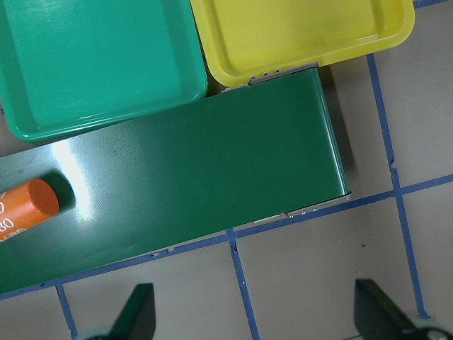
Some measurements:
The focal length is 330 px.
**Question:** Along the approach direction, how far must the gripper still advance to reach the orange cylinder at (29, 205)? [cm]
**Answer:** Around 18 centimeters to go.

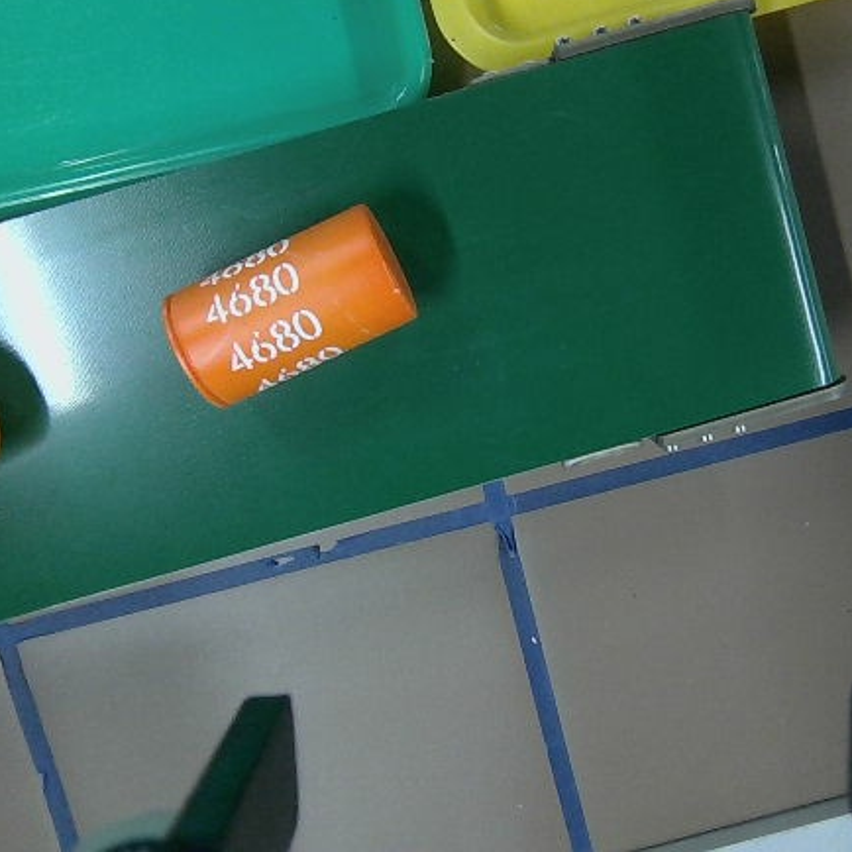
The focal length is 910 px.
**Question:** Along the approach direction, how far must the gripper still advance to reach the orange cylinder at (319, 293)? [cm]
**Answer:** Around 17 centimeters to go.

